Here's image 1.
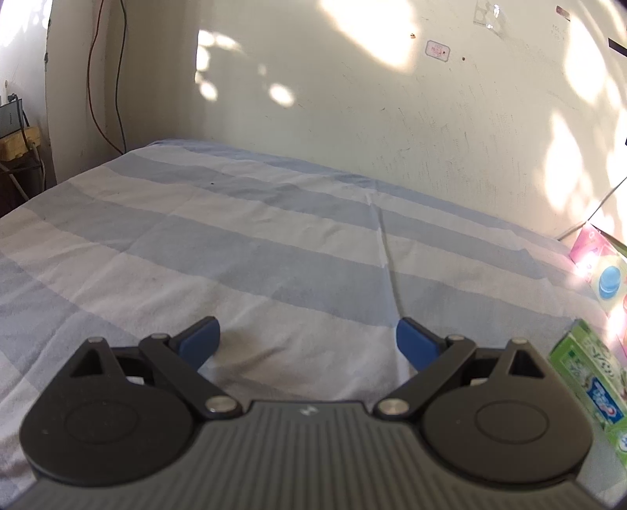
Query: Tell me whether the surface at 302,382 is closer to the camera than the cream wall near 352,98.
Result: yes
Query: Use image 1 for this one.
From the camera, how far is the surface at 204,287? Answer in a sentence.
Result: The camera is separated from the surface at 204,287 by 179mm.
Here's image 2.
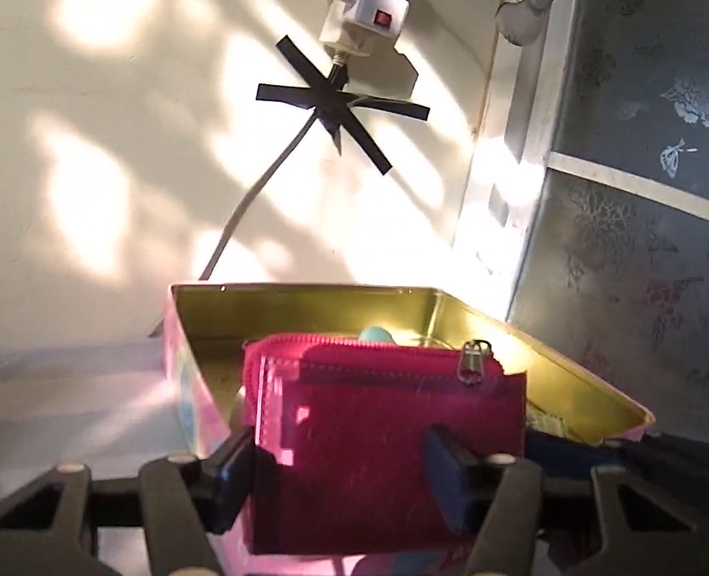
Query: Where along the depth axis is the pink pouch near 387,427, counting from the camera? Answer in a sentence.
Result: The image puts the pink pouch near 387,427 at a depth of 135mm.
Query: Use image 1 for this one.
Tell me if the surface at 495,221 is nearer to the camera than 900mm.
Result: yes
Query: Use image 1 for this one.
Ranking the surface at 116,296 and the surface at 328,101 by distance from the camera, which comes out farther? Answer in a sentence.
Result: For the surface at 116,296 versus the surface at 328,101, the deeper object is the surface at 328,101.
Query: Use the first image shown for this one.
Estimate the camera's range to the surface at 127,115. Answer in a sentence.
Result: By my estimate, the surface at 127,115 is 434mm from the camera.
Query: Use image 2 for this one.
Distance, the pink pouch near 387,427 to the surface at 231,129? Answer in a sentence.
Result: The segment joining the pink pouch near 387,427 and the surface at 231,129 has a length of 398mm.
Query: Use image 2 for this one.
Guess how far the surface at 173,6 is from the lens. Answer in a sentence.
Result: The depth of the surface at 173,6 is 379mm.
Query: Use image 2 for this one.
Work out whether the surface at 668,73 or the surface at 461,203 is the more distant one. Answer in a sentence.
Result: Of the surface at 668,73 and the surface at 461,203, the one with the larger depth is the surface at 461,203.
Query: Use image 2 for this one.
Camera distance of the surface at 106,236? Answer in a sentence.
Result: In camera coordinates, the surface at 106,236 has a depth of 420mm.
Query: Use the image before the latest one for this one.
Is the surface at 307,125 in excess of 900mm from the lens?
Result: no
